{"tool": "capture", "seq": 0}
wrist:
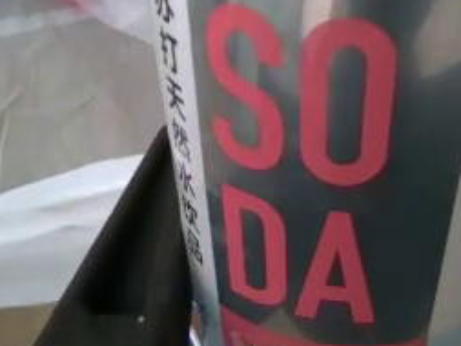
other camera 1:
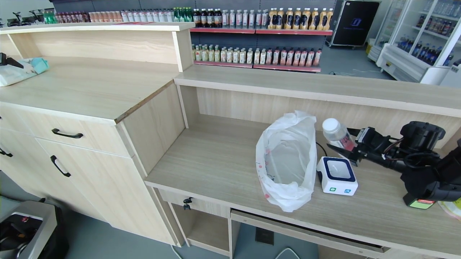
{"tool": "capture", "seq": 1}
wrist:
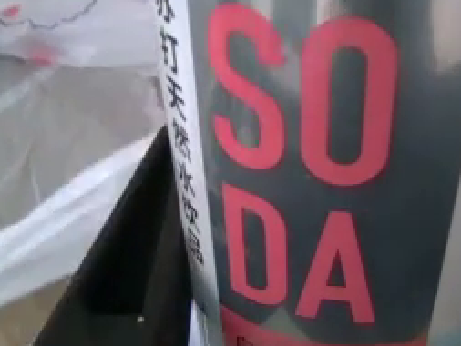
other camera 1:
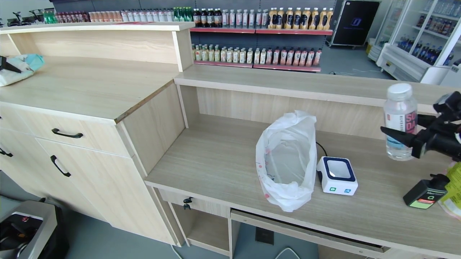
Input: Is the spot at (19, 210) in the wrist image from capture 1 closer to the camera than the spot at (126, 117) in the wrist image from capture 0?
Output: no
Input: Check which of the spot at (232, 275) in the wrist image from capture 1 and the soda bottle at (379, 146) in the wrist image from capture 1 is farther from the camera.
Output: the spot at (232, 275) in the wrist image from capture 1
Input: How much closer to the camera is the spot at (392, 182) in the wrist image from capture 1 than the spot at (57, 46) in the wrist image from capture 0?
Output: 23.7 cm
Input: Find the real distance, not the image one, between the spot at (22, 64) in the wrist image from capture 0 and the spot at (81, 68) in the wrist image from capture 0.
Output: 2.9 cm
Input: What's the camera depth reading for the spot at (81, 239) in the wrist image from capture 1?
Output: 34.8 cm
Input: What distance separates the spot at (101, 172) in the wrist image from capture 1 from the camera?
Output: 32.7 cm
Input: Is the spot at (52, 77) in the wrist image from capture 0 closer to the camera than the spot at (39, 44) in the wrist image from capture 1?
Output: yes
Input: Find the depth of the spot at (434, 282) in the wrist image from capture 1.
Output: 8.2 cm
